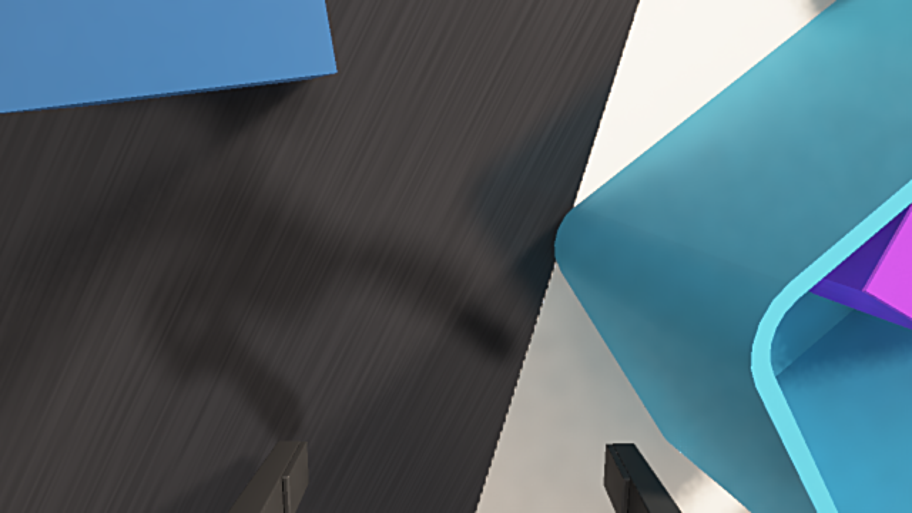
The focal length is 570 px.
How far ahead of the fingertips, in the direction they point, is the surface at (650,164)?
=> Approximately 2.6 cm
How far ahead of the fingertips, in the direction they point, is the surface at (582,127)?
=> Approximately 2.8 cm
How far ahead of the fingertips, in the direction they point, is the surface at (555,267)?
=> Approximately 3.0 cm
